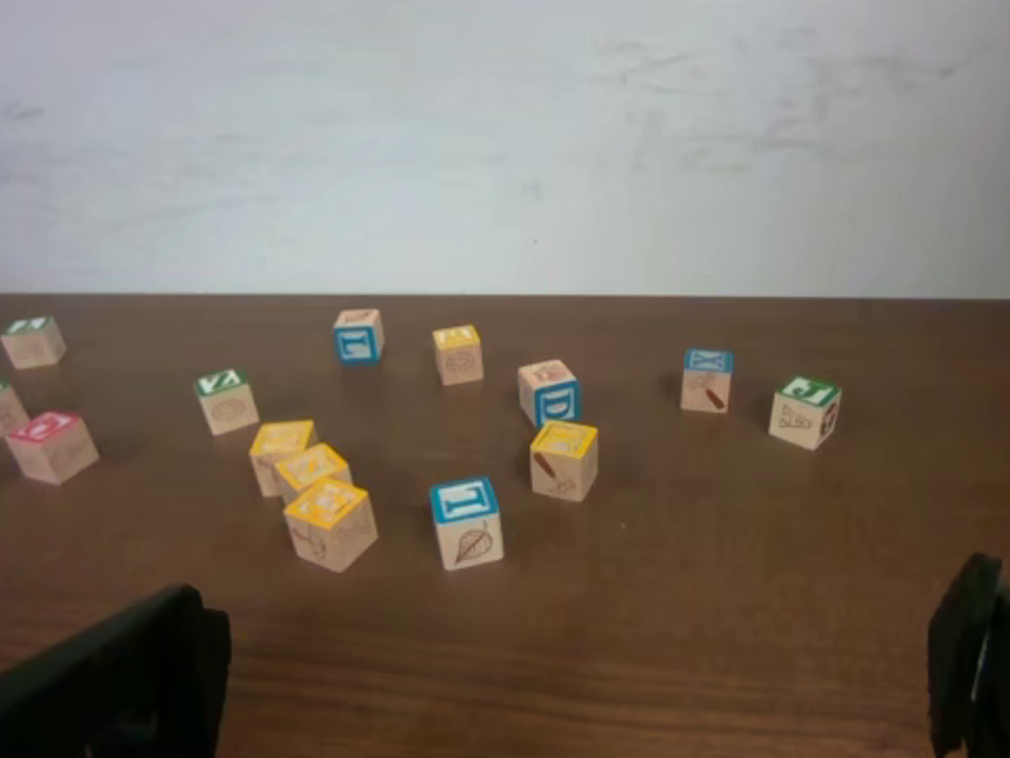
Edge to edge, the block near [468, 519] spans 30 millimetres.
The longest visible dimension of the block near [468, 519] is 42 millimetres.
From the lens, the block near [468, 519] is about 325 millimetres away.
